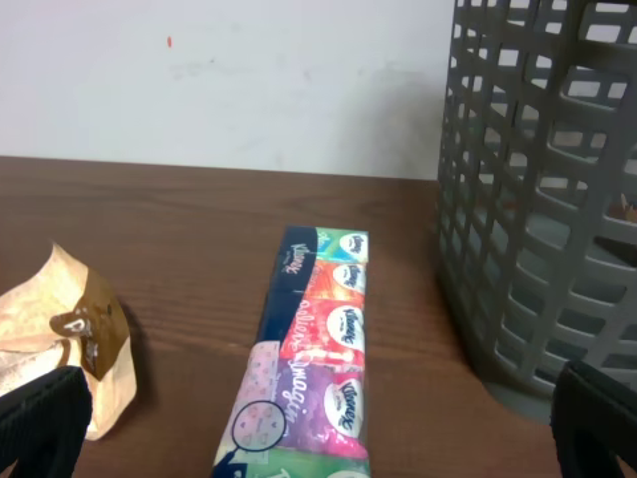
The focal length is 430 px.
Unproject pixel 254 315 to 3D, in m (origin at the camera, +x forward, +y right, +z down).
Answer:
(0.362, -0.055, 0.064)

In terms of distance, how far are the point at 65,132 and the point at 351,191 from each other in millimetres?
422

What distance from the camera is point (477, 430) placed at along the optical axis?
0.925 ft

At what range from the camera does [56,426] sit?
0.08 m

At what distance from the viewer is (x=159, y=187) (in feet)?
1.84

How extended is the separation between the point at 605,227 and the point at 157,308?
1.040 ft

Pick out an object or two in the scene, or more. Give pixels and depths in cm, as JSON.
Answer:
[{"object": "colourful tissue pack", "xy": [311, 359], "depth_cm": 24.4}]

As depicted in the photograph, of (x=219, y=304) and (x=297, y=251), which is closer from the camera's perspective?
(x=297, y=251)

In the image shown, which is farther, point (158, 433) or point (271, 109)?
point (271, 109)

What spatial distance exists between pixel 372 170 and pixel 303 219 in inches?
6.59

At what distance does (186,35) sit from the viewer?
533mm

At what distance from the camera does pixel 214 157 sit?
2.032ft

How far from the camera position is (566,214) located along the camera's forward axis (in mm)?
208

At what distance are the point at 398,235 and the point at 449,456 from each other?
264mm

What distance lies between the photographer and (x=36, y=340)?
0.911ft

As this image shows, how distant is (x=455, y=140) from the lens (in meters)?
0.34

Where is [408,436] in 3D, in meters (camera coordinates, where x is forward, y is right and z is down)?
(0.275, 0.056, 0.125)
